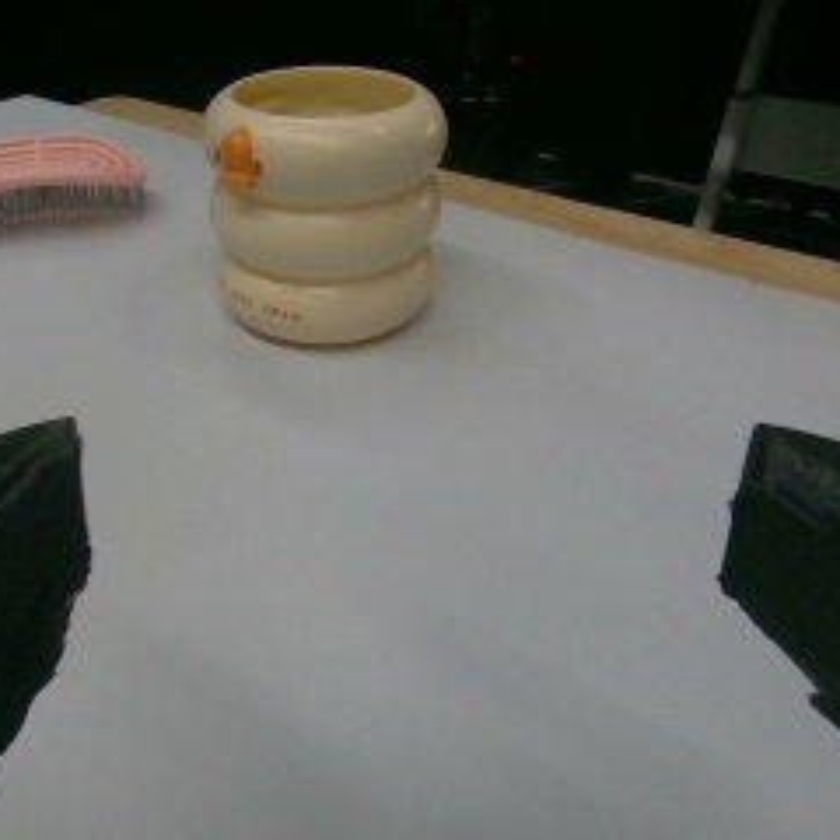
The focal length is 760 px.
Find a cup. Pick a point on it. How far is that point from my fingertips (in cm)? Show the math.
Where the fingertips would meet: pixel (387, 463), depth ≈ 11.2 cm
Cup: pixel (327, 134), depth ≈ 28.3 cm
Ahead = object depth − fingertip depth = 28.3 − 11.2 = 17.1 cm
Right of the fingertips ≈ -0.9 cm
Down from the fingertips ≈ -11.2 cm
Distance = √(ahead² + right² + down²) = √(17.1² + (-0.9)² + (-11.2)²) = 20.5 cm
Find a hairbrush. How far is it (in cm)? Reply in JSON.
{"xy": [33, 180], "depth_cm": 42.4}
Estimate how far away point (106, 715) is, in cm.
20.1
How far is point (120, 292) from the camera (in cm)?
38.3
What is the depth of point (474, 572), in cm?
23.8
